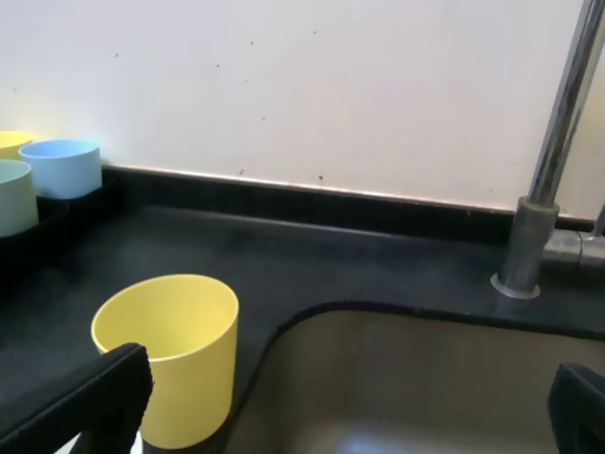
- lateral correction for the tap at (x=558, y=126): right
- the tap at (x=558, y=126) along-axis offset from the jaw tips (cm): 27.9
